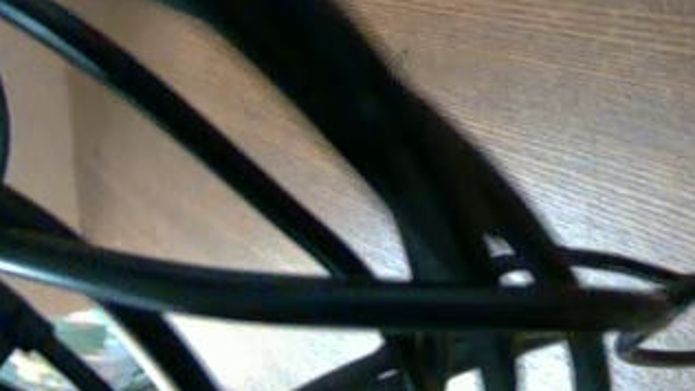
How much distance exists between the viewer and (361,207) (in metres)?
0.352

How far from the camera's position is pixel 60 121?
82.5cm

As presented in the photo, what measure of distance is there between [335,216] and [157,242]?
0.308m

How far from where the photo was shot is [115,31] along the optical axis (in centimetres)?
66.3

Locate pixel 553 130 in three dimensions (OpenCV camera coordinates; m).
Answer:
(0.071, -0.022, 0.240)

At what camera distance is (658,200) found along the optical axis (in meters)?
0.206

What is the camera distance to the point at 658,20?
0.199 m

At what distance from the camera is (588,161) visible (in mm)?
228

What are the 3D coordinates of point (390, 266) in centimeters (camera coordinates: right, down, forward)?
(2.1, 3.4, 33.7)

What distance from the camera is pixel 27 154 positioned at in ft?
2.685

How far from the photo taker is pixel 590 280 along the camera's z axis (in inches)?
9.24

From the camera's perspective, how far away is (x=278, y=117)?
0.413m

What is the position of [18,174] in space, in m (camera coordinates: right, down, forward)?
(-0.348, -0.022, 0.820)
